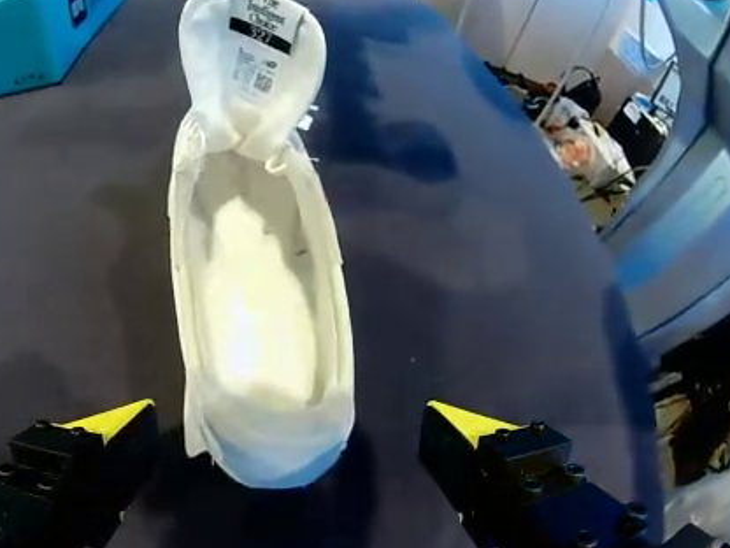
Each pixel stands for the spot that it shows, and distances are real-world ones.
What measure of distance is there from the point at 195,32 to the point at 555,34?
9.048ft

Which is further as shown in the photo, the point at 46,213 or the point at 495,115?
the point at 495,115

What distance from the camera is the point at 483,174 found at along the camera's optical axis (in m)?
0.374

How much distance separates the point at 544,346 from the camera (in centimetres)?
28.7

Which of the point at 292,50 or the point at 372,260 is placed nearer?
the point at 292,50

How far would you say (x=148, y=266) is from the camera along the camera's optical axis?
0.739 feet

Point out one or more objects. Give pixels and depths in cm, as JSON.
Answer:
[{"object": "shoe", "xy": [258, 278], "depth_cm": 22.6}, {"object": "raised tongue", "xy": [253, 48], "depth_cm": 14.9}]

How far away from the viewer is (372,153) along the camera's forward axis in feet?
1.118

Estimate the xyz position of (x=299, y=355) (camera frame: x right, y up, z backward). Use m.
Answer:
(-0.038, -0.049, -0.216)

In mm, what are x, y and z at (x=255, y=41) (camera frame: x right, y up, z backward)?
(-47, 111, -145)

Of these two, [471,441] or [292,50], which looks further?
[292,50]

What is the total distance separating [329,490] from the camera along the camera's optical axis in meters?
0.192

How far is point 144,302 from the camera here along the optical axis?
212 millimetres

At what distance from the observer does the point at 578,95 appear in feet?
6.895

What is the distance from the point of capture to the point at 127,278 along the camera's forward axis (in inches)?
8.50

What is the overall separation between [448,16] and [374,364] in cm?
237.2

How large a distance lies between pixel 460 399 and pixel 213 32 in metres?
0.265

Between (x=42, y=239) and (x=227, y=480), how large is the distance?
0.226m
